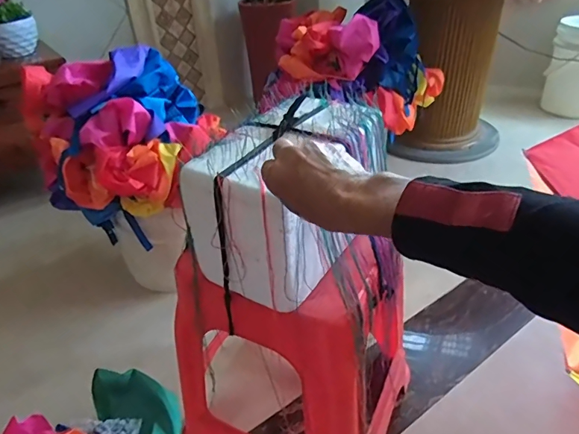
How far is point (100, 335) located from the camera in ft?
3.502

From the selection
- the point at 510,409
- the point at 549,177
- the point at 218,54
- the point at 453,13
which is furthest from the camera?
the point at 218,54

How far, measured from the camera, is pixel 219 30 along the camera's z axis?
206.5 cm

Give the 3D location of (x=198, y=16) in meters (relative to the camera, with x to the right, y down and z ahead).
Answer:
(-0.421, -0.922, 1.975)

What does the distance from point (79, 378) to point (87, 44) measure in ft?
4.344

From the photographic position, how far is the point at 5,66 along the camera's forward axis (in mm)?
1434

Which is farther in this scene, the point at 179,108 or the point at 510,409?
the point at 179,108

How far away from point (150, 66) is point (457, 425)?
1.032m

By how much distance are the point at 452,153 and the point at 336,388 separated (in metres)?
1.301

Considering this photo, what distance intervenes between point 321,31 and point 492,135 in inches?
38.51

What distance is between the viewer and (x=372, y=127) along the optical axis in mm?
597

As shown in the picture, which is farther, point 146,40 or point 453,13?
point 146,40

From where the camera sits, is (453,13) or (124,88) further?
(453,13)

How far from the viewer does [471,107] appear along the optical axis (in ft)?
5.692

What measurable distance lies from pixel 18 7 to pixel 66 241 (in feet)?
2.554

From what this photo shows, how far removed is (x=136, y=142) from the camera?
0.912 m

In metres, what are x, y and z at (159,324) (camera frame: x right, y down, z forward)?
(-0.342, 0.281, 1.128)

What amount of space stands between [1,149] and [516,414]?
1633 mm

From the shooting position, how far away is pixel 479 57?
163.8 centimetres

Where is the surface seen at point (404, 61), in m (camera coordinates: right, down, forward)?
(0.332, -0.448, 1.236)

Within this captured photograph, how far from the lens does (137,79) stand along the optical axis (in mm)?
961

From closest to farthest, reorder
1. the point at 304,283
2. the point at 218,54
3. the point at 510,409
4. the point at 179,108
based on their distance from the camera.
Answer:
the point at 304,283
the point at 510,409
the point at 179,108
the point at 218,54

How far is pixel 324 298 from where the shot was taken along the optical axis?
56.4 centimetres
